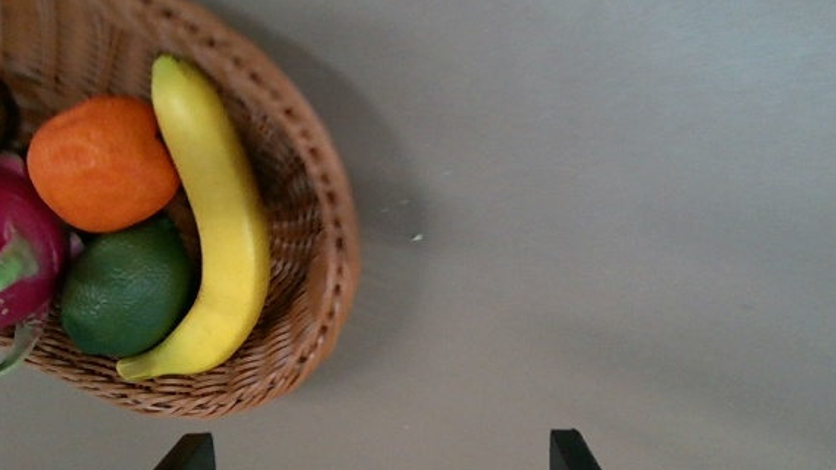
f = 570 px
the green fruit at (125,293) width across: 74 millimetres
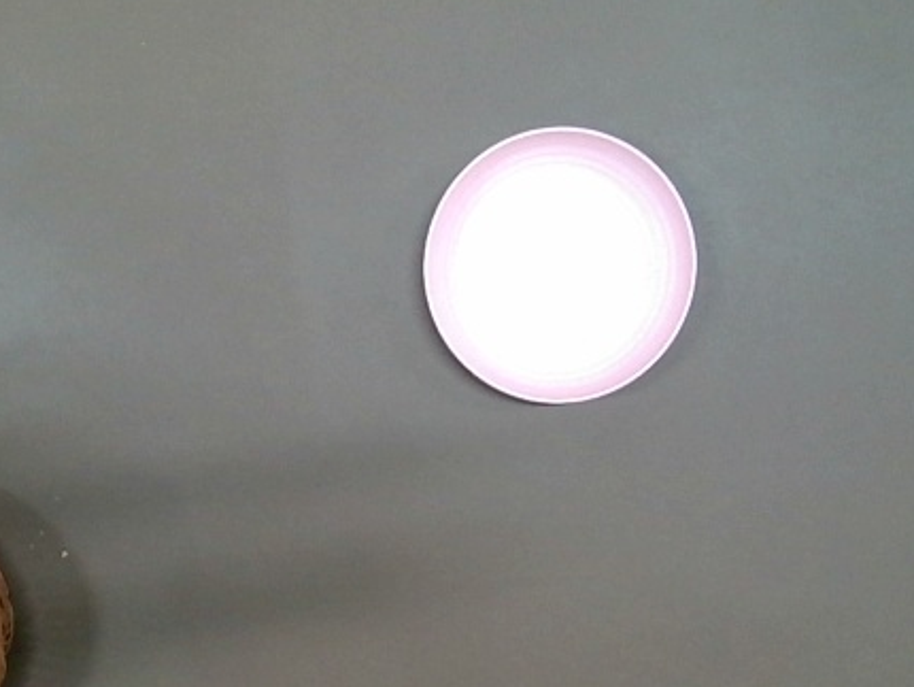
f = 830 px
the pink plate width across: 197 millimetres
